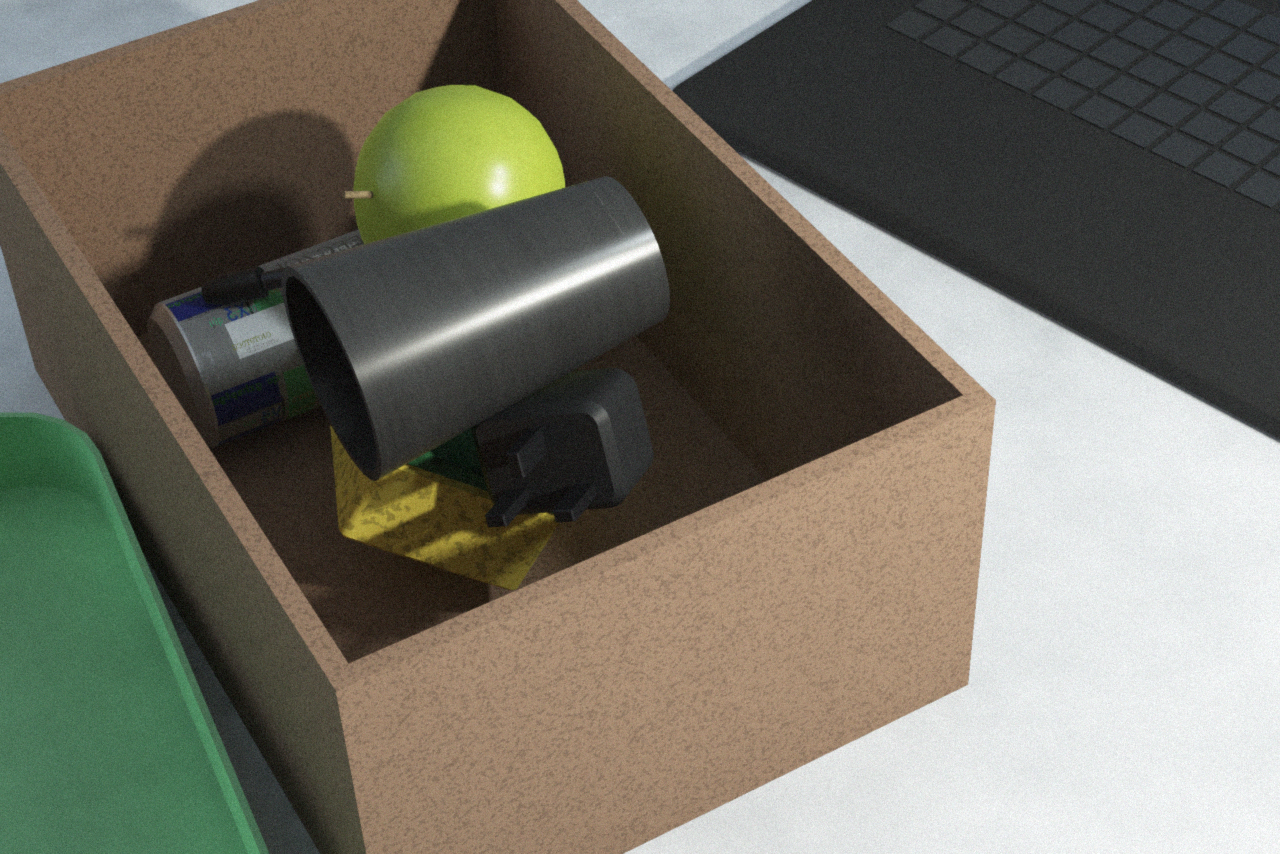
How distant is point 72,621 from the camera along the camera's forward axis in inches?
29.44

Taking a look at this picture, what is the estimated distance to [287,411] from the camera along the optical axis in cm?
79.4

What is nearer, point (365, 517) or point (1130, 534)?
point (365, 517)

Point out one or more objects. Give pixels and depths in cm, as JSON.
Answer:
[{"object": "cup", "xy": [470, 315], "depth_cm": 64.4}]

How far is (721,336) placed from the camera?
77.3 centimetres

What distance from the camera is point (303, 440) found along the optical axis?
2.648 ft

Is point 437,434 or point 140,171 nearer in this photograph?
point 437,434

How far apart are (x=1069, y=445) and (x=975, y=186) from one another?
0.440 ft

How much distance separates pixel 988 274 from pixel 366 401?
30.7 cm

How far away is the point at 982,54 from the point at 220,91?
0.322 m

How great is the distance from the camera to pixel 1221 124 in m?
0.908

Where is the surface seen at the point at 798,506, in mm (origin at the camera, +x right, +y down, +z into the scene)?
(43, 21, 621)

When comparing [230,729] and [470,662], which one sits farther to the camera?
[230,729]

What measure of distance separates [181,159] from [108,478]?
129 millimetres

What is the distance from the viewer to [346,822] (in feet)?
2.044

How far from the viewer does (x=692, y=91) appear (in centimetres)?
93.8

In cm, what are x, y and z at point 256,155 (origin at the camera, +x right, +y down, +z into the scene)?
(-13.8, -9.7, 83.0)

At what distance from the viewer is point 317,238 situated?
0.867m
